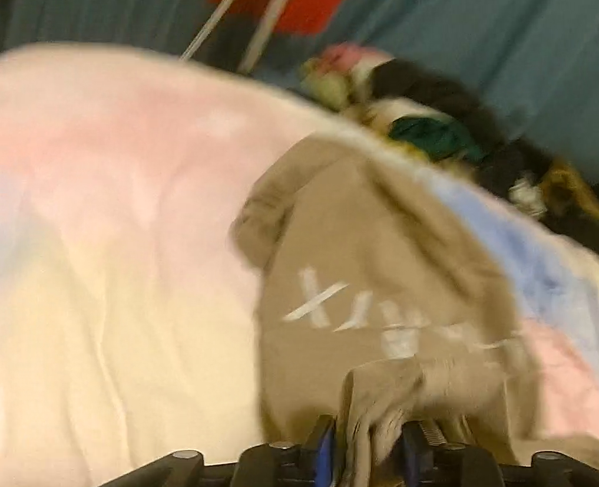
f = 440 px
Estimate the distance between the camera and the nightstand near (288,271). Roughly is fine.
I don't see the nightstand anywhere in the frame.
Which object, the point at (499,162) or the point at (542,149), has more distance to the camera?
The point at (542,149).
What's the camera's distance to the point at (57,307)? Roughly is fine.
17 cm.
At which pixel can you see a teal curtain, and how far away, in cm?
(542,16), 143 cm
